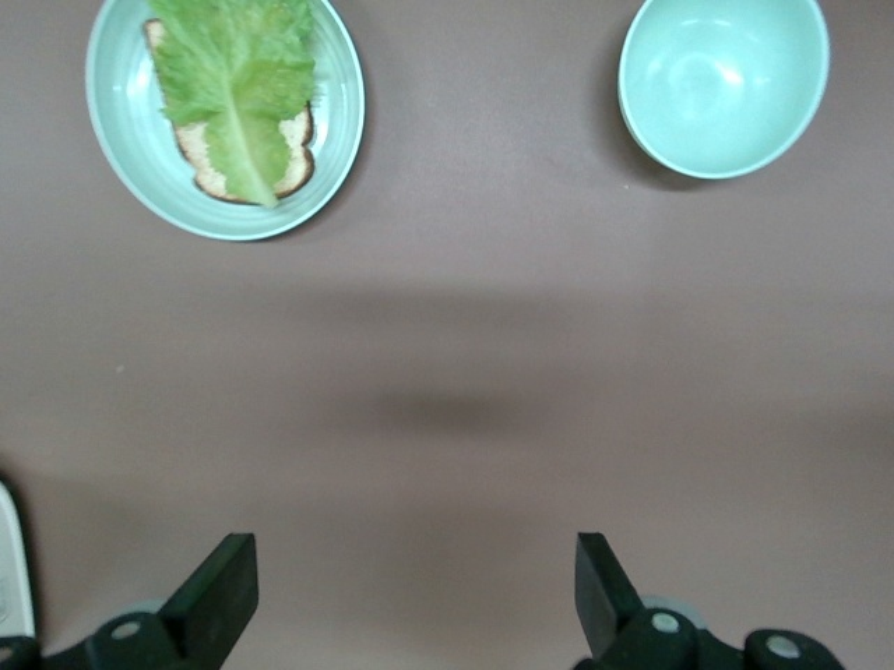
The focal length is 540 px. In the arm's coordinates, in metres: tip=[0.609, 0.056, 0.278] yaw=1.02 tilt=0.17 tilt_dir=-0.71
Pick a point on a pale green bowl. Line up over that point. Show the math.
Pale green bowl: pixel (721, 77)
Where the gripper would land: (447, 327)
Error right in the image: about 0.205 m
Error up in the image: about 0.186 m
Image right, in the arm's axes = (cos(yaw), sin(yaw)) = (cos(1.02), sin(1.02)) = (0.523, 0.852)
Image up, in the arm's axes = (-sin(yaw), cos(yaw)) = (-0.852, 0.523)
Move = error right * image right + error up * image up = 0.205 * (0.523, 0.852) + 0.186 * (-0.852, 0.523) = (-0.051, 0.272) m
New position = tip + move = (0.609, 0.056) + (-0.051, 0.272) = (0.558, 0.328) m
Distance to move = sqrt((-0.051)^2 + 0.272^2) = 0.277 m
Lined up before moving (within 0.02 m)? 0.277 >= 0.02, so no
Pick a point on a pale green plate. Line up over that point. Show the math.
Pale green plate: pixel (134, 136)
Where the gripper would land: (447, 327)
Error right in the image: about -0.232 m
Error up in the image: about 0.153 m
Image right, in the arm's axes = (cos(yaw), sin(yaw)) = (cos(1.02), sin(1.02)) = (0.523, 0.852)
Image up, in the arm's axes = (-sin(yaw), cos(yaw)) = (-0.852, 0.523)
Move = error right * image right + error up * image up = -0.232 * (0.523, 0.852) + 0.153 * (-0.852, 0.523) = (-0.252, -0.118) m
New position = tip + move = (0.609, 0.056) + (-0.252, -0.118) = (0.357, -0.062) m
Distance to move = sqrt((-0.252)^2 + (-0.118)^2) = 0.278 m
Lined up before moving (within 0.02 m)? 0.278 >= 0.02, so no
